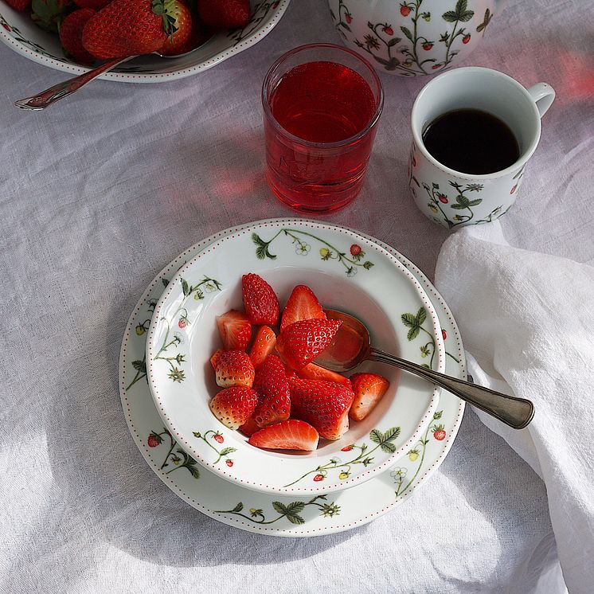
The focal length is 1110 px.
Report the point-to-point distance between the silver spoon at (452, 384) and the strawberry half at (271, 392).
It comes to 4.6 inches.
What distance is the silver spoon at (452, 384) from the camera at?
Maybe 28.1 inches.
Along the viewing direction, how far away is the whole strawberry at (306, 341)?
The whole strawberry at (306, 341) sits about 29.1 inches away.
